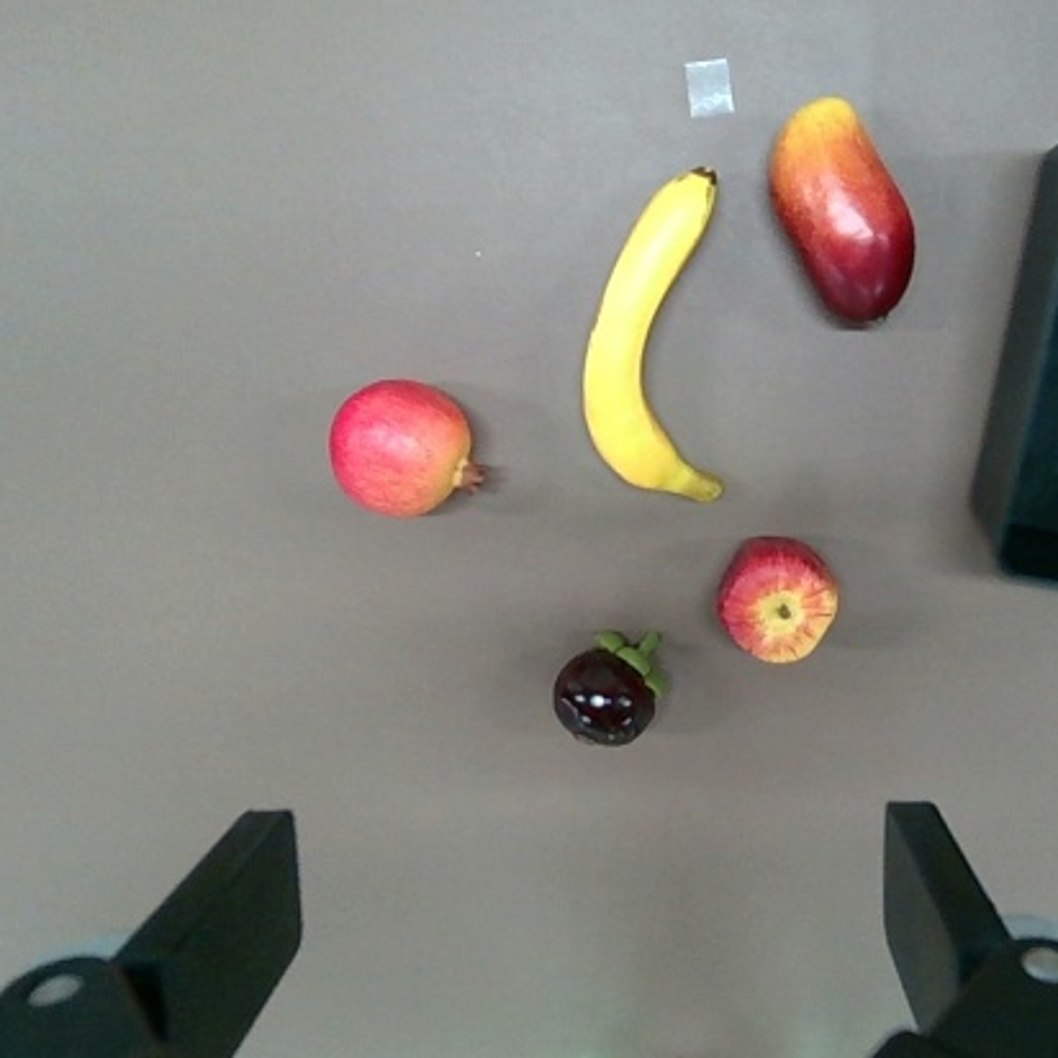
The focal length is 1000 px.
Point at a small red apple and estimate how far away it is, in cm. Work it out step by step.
Position in the image: (781, 594)
Edges: (750, 651), (803, 546)
Size in pixels = √((803 - 750)² + (651 - 546)²) = 118 px
Physical size ≈ 6.6 cm
Distance = focal length · physical size / size in pixels = 1000 · 6.6 / 118 = 55.9 cm
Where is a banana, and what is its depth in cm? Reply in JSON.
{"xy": [666, 234], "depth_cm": 55.0}
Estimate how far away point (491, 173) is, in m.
0.57
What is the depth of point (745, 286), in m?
0.58
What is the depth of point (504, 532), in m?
0.61
